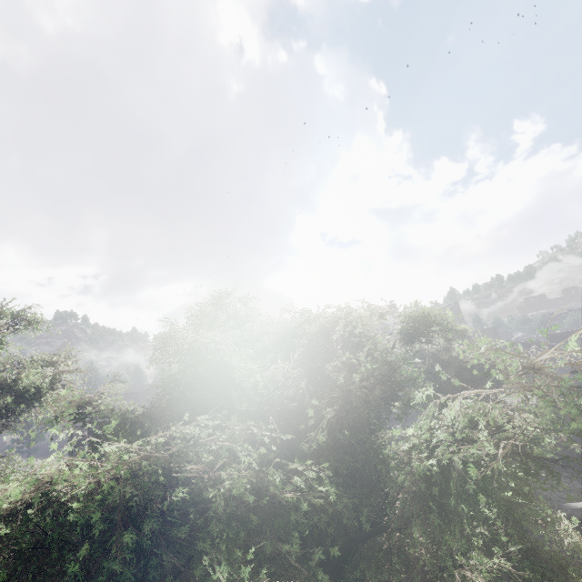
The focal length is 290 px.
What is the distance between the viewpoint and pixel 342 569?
3807mm

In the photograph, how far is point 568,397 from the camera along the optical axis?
151cm

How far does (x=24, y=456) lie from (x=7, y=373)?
38.5 metres

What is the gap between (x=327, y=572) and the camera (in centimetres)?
362

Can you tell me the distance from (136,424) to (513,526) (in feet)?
17.2

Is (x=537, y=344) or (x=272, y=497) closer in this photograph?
(x=272, y=497)

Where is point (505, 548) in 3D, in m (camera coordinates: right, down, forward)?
(2.83, 3.41, 3.85)

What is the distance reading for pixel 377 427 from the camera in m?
3.86

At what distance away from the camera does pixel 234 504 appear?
2416mm

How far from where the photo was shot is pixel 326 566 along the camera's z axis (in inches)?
148

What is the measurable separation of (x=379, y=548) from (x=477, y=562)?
4.52ft

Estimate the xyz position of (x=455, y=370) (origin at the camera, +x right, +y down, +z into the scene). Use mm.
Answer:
(7989, 3873, 14164)

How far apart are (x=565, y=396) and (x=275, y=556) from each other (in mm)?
2207

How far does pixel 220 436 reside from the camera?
2.37 m

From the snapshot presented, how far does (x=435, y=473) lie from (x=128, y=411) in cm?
365

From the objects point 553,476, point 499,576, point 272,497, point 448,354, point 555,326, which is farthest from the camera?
point 448,354

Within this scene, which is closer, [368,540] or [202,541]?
[202,541]

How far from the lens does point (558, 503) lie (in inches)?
455

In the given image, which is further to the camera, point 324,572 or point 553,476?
point 324,572

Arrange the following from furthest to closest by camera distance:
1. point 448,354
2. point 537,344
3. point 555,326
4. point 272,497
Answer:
point 537,344
point 448,354
point 272,497
point 555,326

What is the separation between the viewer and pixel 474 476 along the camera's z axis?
1.68 metres

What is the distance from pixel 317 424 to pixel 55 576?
3362mm

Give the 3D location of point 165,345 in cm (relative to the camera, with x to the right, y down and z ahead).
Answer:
(-193, 83, 446)
